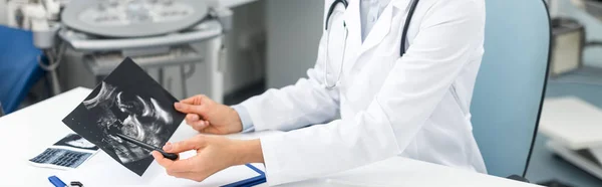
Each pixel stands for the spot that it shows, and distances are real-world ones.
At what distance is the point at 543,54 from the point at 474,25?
0.28 m

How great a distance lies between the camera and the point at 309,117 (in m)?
1.33

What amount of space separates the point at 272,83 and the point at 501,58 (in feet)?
5.45

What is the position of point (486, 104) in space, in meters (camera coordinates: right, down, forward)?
(0.35, 0.02, 1.32)

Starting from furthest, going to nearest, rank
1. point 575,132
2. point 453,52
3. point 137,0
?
1. point 575,132
2. point 137,0
3. point 453,52

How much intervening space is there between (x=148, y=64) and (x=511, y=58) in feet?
3.20

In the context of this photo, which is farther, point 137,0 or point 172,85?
point 172,85

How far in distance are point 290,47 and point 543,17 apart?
1.51 metres

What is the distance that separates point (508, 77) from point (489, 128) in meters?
0.11

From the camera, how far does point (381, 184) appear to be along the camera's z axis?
1.01 metres

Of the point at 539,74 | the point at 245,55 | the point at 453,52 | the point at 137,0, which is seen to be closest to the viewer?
the point at 453,52

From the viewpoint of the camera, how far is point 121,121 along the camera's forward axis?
1083mm

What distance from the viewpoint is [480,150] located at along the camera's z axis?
1.36 metres

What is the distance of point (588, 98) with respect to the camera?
304 cm

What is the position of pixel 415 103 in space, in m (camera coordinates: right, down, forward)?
(0.17, 0.01, 1.04)

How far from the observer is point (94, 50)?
5.76 ft

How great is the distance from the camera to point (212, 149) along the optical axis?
96 centimetres

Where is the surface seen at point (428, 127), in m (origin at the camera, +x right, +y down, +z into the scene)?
(0.22, 0.06, 1.18)

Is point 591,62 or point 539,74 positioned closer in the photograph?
point 539,74

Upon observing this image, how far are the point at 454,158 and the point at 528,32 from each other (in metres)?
0.27

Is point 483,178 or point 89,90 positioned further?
point 89,90

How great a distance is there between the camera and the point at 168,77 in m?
2.51

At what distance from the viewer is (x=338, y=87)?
4.25 feet
